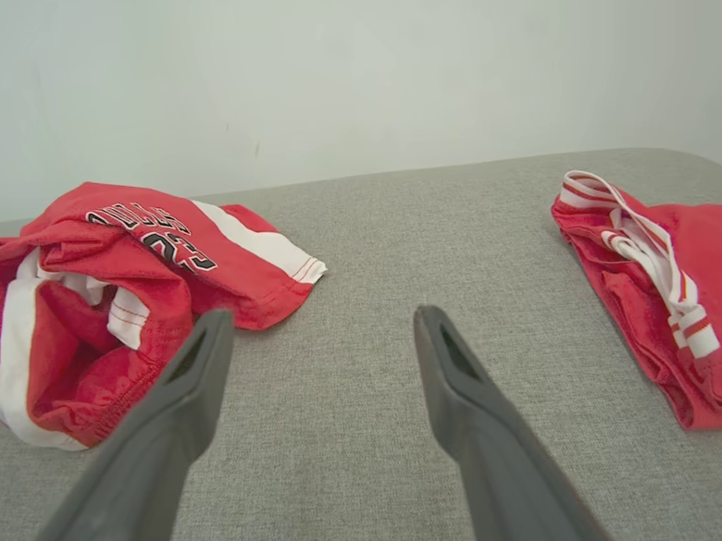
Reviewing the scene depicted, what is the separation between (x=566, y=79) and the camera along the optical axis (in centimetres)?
59.7

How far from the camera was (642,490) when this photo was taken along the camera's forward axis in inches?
6.85

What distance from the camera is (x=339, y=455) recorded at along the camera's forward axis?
0.196m

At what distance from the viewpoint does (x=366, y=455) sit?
0.195 meters

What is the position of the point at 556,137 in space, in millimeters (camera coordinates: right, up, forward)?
(260, 177, 630)

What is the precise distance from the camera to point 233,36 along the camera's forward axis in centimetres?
56.8

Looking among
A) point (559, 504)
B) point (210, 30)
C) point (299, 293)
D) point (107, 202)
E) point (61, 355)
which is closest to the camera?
point (559, 504)

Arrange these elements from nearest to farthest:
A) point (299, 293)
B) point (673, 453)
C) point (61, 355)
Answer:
1. point (673, 453)
2. point (61, 355)
3. point (299, 293)

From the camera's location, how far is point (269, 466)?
19.3 centimetres

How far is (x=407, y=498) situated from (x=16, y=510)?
176mm

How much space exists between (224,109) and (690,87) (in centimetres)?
60.0

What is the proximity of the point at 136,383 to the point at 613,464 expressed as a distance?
0.215 meters

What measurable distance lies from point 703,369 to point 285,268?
0.220 m

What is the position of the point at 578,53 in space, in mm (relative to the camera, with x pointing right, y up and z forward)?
(265, 266, 584)

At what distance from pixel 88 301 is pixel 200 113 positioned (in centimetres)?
45.1

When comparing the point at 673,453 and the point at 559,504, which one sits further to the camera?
the point at 673,453

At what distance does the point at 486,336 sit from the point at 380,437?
8.2 centimetres

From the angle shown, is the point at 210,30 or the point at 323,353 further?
the point at 210,30

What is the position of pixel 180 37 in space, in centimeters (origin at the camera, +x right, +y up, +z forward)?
(-22.2, 28.7, 56.7)

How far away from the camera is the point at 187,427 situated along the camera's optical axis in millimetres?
78

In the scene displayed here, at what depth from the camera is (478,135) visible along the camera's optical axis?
628 millimetres

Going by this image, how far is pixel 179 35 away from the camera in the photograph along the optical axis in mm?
566
